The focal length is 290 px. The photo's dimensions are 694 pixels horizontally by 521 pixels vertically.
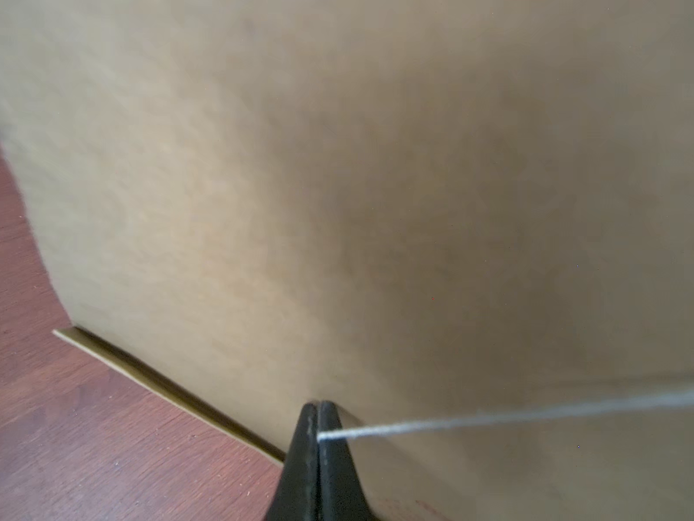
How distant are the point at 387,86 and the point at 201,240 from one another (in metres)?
0.047

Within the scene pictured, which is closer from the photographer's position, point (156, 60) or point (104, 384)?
point (156, 60)

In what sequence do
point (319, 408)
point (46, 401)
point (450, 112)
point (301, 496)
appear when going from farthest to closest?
1. point (46, 401)
2. point (319, 408)
3. point (301, 496)
4. point (450, 112)

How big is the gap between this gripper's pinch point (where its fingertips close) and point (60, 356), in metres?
0.274

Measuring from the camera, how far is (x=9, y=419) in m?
0.203

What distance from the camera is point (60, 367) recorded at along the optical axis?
8.93 inches

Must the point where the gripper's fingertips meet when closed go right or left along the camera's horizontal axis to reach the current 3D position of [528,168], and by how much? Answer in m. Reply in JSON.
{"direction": "right", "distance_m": 0.031}

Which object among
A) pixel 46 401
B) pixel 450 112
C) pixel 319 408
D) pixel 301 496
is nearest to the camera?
pixel 450 112

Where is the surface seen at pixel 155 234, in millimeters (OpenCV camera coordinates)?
(-45, -6, 64)

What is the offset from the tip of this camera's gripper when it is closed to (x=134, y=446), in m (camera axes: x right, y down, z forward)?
(-0.163, 0.090, 0.126)

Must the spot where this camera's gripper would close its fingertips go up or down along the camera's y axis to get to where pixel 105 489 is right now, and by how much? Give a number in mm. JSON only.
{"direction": "down", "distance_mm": 111}

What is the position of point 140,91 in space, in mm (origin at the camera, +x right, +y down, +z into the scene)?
(-34, -26, 45)

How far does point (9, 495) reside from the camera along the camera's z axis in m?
0.188

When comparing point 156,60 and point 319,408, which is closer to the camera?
point 156,60

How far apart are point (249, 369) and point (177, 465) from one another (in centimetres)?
20.5

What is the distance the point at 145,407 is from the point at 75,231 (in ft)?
0.737

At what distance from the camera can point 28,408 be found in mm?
210

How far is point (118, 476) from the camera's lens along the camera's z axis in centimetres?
21.1

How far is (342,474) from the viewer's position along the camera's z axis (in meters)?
0.066

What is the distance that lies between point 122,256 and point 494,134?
87 millimetres

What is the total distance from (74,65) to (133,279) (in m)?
0.052

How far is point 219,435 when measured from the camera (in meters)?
0.243

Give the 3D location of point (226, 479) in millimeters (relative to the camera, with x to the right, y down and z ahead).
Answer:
(-99, 166, 232)

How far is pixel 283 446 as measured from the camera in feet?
0.429

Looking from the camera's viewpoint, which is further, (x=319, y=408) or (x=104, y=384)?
(x=104, y=384)

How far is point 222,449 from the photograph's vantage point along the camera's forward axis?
240 mm
